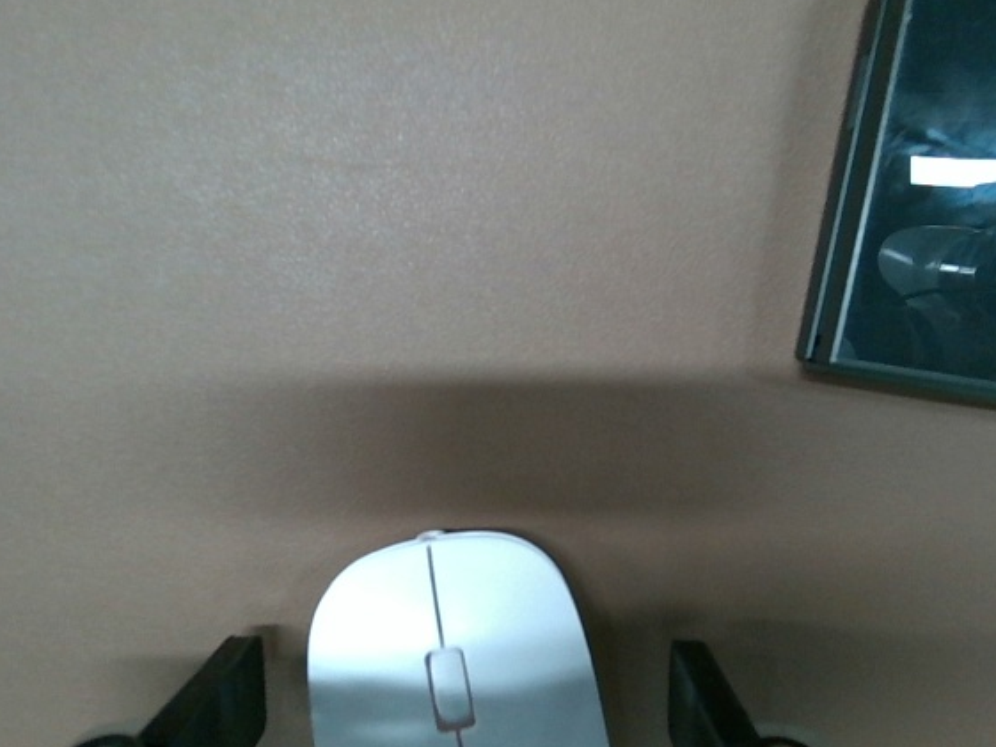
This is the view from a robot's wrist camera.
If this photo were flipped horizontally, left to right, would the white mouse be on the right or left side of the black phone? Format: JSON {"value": "right"}
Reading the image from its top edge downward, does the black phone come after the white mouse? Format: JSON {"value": "no"}
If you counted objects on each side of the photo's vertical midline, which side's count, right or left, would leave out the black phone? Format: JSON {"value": "left"}
